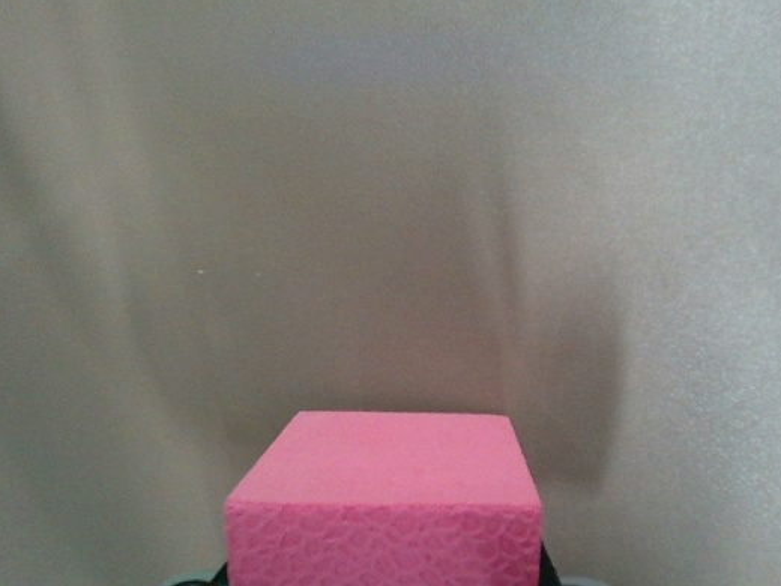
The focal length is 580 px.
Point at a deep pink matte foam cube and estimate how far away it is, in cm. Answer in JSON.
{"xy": [386, 529], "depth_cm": 10.7}
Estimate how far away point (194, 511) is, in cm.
20.0
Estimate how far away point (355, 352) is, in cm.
17.3
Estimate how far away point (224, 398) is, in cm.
18.7
